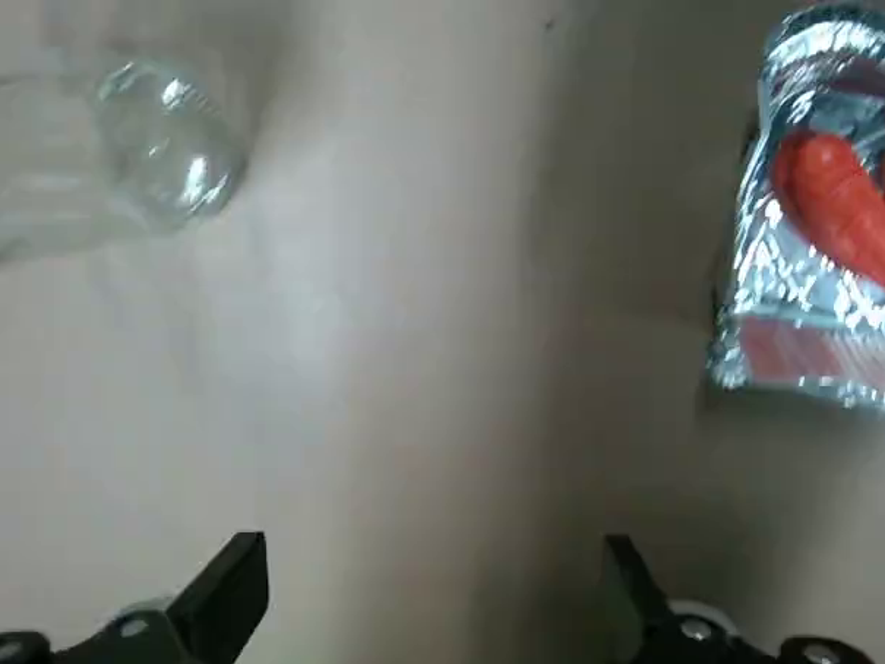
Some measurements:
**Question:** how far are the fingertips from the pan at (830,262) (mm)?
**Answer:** About 253 millimetres.

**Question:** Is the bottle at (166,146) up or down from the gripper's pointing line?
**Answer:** Up.

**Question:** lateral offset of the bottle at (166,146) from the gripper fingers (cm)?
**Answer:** Left 14.8 centimetres.

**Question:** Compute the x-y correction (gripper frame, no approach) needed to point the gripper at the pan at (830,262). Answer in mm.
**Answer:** Right 190 millimetres, then up 83 millimetres.

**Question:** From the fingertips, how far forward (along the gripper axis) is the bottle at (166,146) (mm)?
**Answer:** About 148 millimetres.

